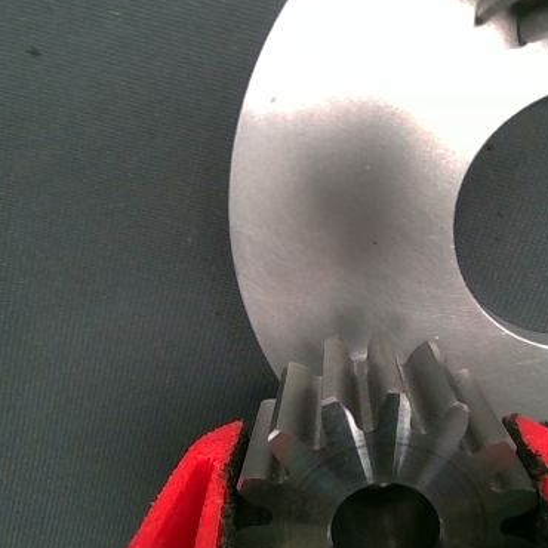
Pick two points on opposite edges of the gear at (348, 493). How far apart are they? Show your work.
Physical span ≈ 3.9 cm
Edge pixels: (242, 493), (535, 493)
Span in the image = 535 - 242 = 293 px
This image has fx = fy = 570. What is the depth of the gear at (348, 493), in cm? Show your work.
Distance = focal length × physical span / span in the image = 570 × 3.9 / 293 = 7.6 cm
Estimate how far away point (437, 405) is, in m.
0.08
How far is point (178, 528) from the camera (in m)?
0.07
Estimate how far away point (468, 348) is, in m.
0.11
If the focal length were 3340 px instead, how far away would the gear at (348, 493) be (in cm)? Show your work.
Distance = focal length × physical span / span in the image = 3340 × 3.9 / 293 = 44.5 cm
